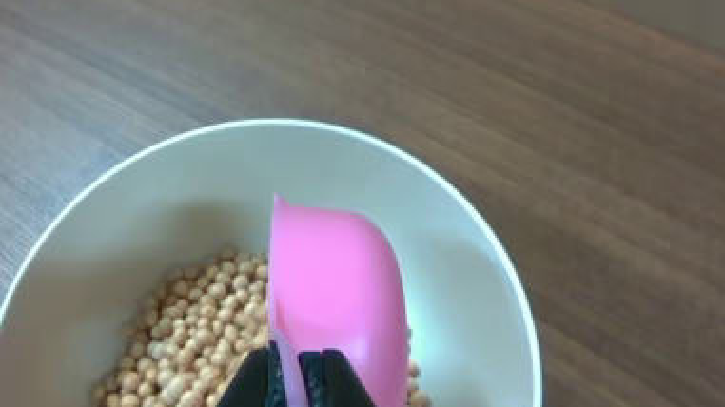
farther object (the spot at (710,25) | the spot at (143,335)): the spot at (710,25)
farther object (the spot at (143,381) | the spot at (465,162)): the spot at (465,162)
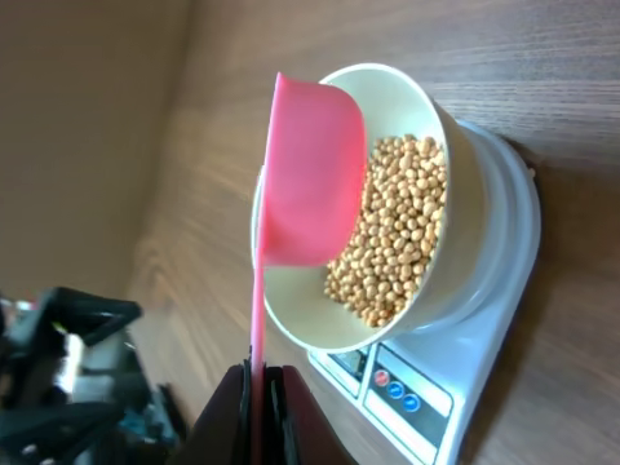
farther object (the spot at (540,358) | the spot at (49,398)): the spot at (49,398)
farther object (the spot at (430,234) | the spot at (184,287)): the spot at (184,287)
